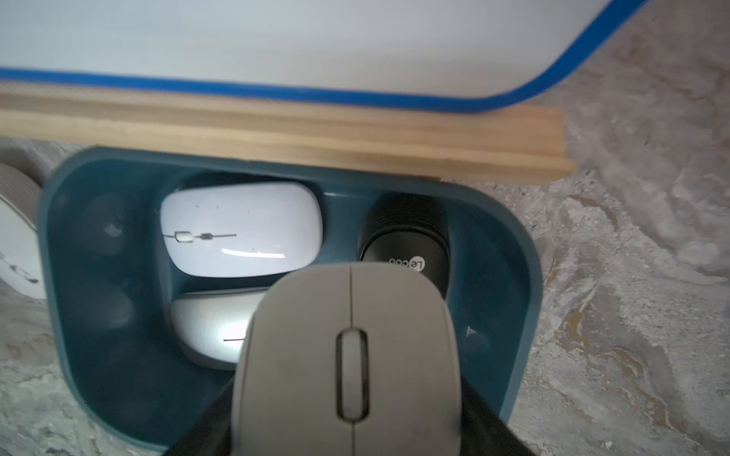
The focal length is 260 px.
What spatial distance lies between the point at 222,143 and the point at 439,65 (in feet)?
0.242

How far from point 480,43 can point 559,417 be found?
265mm

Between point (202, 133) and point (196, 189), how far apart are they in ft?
0.295

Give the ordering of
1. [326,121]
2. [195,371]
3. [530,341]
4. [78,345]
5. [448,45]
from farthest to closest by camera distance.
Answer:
[195,371], [78,345], [530,341], [326,121], [448,45]

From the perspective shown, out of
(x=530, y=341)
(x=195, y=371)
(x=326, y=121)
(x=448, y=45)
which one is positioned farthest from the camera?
(x=195, y=371)

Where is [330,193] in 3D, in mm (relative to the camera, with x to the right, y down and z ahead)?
(-13, -20, 173)

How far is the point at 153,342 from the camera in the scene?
7.43 inches

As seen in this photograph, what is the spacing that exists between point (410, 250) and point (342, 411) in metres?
0.099

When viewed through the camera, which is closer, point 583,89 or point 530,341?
point 530,341

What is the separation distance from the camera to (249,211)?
0.159 m

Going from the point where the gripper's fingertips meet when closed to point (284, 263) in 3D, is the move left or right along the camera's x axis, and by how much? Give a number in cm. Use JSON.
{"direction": "left", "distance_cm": 4.4}

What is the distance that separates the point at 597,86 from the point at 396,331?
7.49 inches

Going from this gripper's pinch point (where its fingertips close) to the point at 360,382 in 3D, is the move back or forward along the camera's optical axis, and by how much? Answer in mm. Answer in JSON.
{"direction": "back", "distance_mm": 30}

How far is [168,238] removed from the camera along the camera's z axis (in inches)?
6.70

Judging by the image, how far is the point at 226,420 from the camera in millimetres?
66

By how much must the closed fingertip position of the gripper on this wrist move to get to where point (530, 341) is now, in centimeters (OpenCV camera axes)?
(8.4, 0.0, 2.4)

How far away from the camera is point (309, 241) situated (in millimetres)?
166

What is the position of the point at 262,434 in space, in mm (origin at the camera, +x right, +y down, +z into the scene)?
(-21, 48, 62)

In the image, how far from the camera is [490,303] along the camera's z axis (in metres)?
0.145

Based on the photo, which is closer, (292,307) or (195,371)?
(292,307)

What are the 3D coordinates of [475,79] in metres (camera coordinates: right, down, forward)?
(0.035, -0.037, 0.070)

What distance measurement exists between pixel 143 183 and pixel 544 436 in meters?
0.338

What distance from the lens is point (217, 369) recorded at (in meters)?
0.192

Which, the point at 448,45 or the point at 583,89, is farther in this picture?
the point at 583,89

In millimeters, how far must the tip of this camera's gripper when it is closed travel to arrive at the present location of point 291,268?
88

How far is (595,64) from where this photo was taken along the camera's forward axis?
0.492 feet

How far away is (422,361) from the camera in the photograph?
6.7 cm
